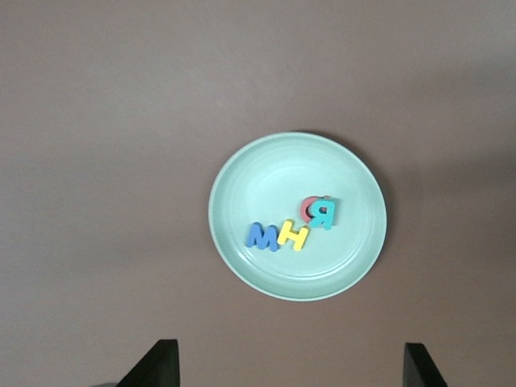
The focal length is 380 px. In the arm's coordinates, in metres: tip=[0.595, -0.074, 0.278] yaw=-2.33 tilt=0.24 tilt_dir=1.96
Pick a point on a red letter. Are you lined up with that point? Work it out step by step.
Red letter: at (306, 206)
Where the gripper would land: (330, 200)
Error right in the image: about -0.029 m
Error up in the image: about -0.009 m
Image right, in the arm's axes = (cos(yaw), sin(yaw)) = (cos(-2.33), sin(-2.33)) = (-0.688, -0.725)
Image up, in the arm's axes = (-sin(yaw), cos(yaw)) = (0.725, -0.688)
Move = error right * image right + error up * image up = -0.029 * (-0.688, -0.725) + (-0.009) * (0.725, -0.688) = (0.013, 0.027) m
Target = tip + move = (0.595, -0.074) + (0.013, 0.027) = (0.608, -0.047) m
Distance to move = sqrt(0.013^2 + 0.027^2) = 0.030 m
Lined up (within 0.02 m)? 0.030 >= 0.02, so no
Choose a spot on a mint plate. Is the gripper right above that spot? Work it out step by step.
Mint plate: at (245, 174)
Where the gripper would land: (330, 200)
Error right in the image: about -0.096 m
Error up in the image: about 0.027 m
Image right, in the arm's axes = (cos(yaw), sin(yaw)) = (cos(-2.33), sin(-2.33)) = (-0.688, -0.725)
Image up, in the arm's axes = (-sin(yaw), cos(yaw)) = (0.725, -0.688)
Move = error right * image right + error up * image up = -0.096 * (-0.688, -0.725) + 0.027 * (0.725, -0.688) = (0.086, 0.051) m
Target = tip + move = (0.595, -0.074) + (0.086, 0.051) = (0.681, -0.023) m
Distance to move = sqrt(0.086^2 + 0.051^2) = 0.100 m
Lined up (within 0.02 m)? 0.100 >= 0.02, so no
